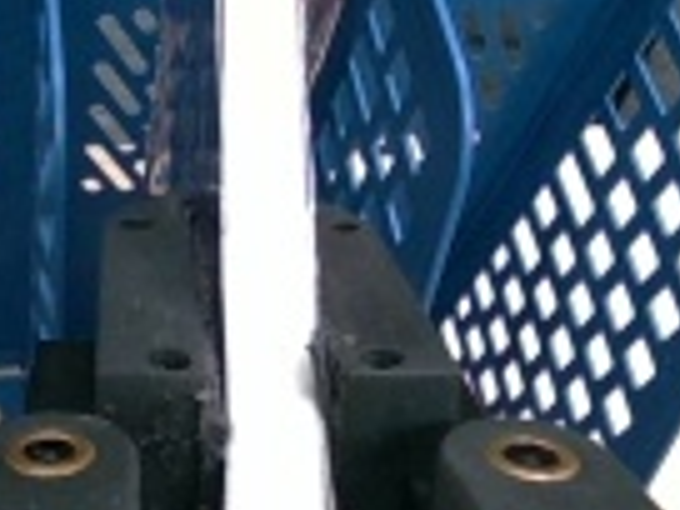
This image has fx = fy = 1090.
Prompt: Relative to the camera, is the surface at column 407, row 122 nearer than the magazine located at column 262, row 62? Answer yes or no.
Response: no

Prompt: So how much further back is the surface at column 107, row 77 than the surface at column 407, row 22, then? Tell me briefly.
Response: 0.058 m more distance.

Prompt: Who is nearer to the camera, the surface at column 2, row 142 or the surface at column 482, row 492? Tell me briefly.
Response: Closer: the surface at column 482, row 492

